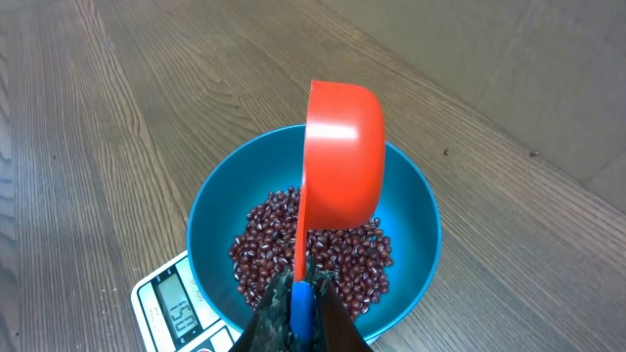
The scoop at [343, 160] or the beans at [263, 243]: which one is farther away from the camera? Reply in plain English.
In this photo, of the scoop at [343, 160] and the beans at [263, 243], the more distant one is the beans.
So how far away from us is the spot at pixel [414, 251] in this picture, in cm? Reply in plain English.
In camera coordinates, the spot at pixel [414, 251] has a depth of 22.5 cm.
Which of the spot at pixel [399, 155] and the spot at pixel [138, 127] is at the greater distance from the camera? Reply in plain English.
Of the pair the spot at pixel [399, 155] and the spot at pixel [138, 127], the one farther out is the spot at pixel [138, 127].
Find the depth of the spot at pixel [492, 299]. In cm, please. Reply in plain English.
Seen from the camera, the spot at pixel [492, 299] lies at a depth of 27.0 cm.
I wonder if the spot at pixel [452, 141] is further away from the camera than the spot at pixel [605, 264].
Yes.
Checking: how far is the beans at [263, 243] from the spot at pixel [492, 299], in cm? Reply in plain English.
distance from the beans at [263, 243] to the spot at pixel [492, 299] is roughly 20.1 cm
